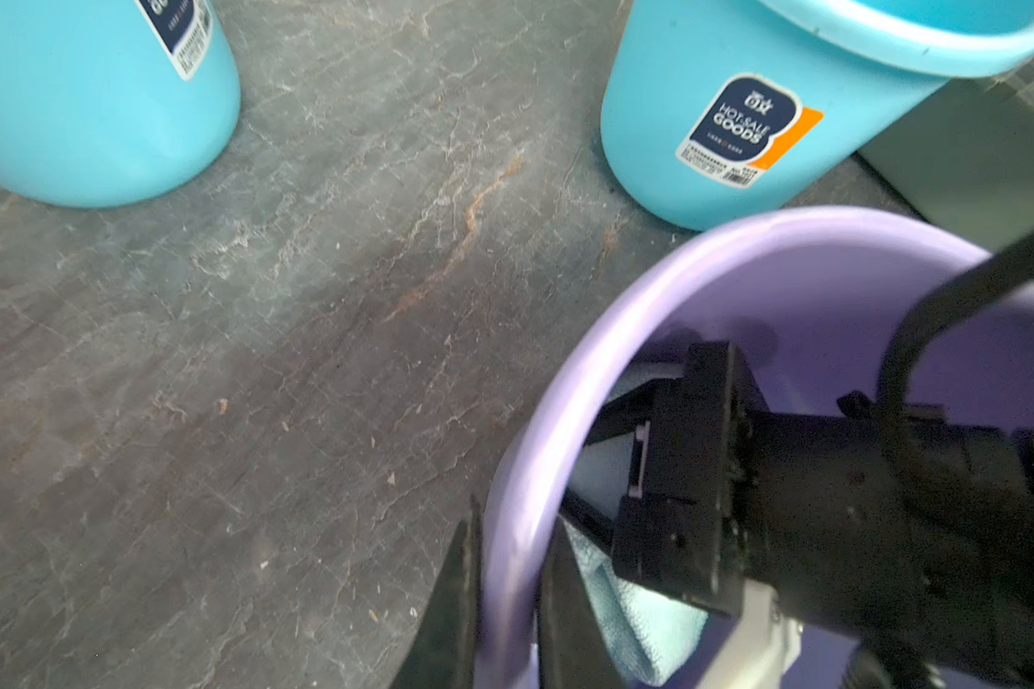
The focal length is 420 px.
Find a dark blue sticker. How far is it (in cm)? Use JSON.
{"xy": [753, 109], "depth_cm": 22.8}
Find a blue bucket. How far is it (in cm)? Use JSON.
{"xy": [777, 56], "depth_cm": 20.0}
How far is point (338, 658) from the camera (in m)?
0.218
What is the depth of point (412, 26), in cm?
39.1
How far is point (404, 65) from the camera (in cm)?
37.1
